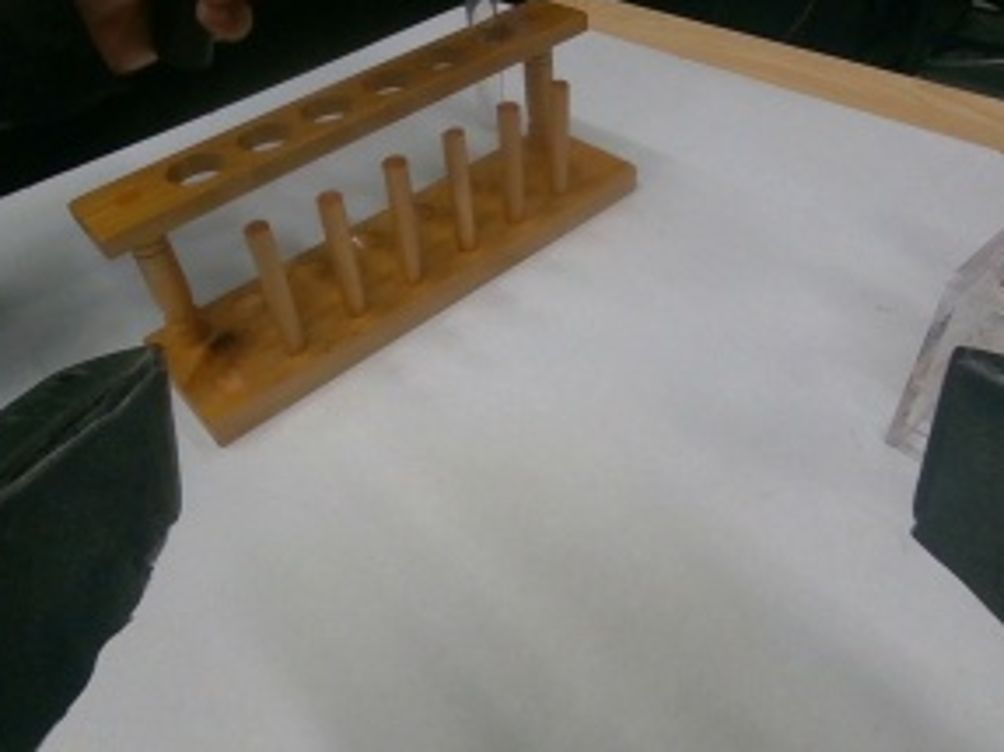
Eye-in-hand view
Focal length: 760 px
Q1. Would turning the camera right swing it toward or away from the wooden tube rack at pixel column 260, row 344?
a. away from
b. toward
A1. a

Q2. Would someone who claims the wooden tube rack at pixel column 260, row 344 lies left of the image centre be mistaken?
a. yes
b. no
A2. b

